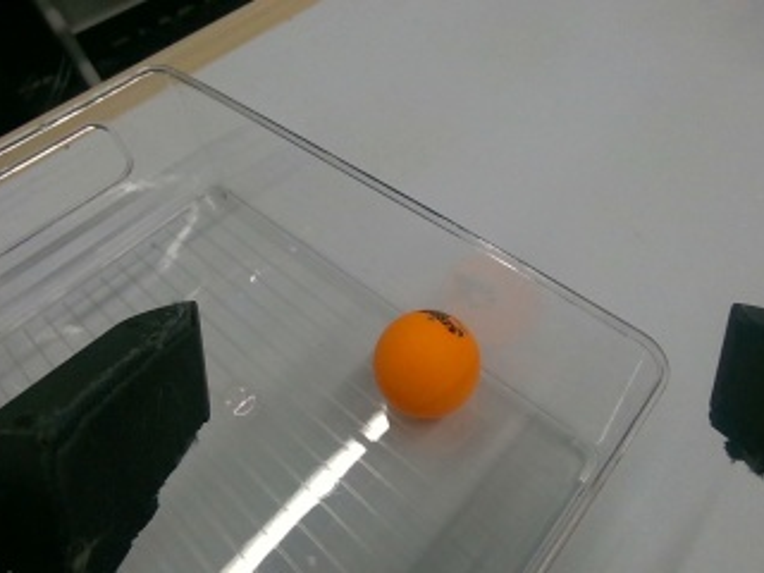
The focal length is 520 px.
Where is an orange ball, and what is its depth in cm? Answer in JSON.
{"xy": [426, 352], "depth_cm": 18.4}
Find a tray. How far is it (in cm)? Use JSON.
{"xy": [158, 201], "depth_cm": 30.8}
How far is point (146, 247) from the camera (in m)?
0.285
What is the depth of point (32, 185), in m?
0.315
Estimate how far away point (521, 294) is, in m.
0.171
